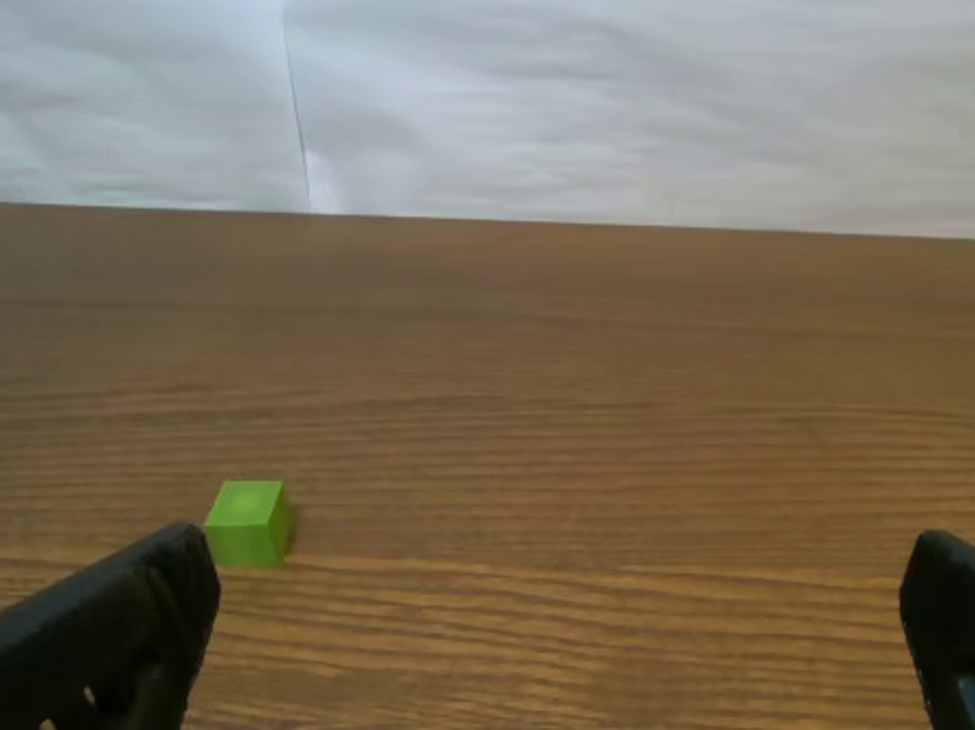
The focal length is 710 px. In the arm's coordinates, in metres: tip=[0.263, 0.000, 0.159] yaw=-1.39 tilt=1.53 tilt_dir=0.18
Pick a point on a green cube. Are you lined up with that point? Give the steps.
Green cube: pixel (250, 516)
Spot straight below the gripper: below the image
Gap right in the image: about -0.130 m
Gap up in the image: about 0.151 m
Image right, in the arm's axes = (cos(yaw), sin(yaw)) = (cos(-1.39), sin(-1.39)) = (0.180, -0.984)
Image up, in the arm's axes = (-sin(yaw), cos(yaw)) = (0.984, 0.180)
Move = gap right * image right + gap up * image up = -0.130 * (0.180, -0.984) + 0.151 * (0.984, 0.180) = (0.125, 0.155) m
Target = tip + move = (0.263, 0.000) + (0.125, 0.155) = (0.388, 0.155) m
Length of the move = sqrt(0.125^2 + 0.155^2) = 0.199 m
Lined up (within 0.02 m)? 0.199 >= 0.02, so no
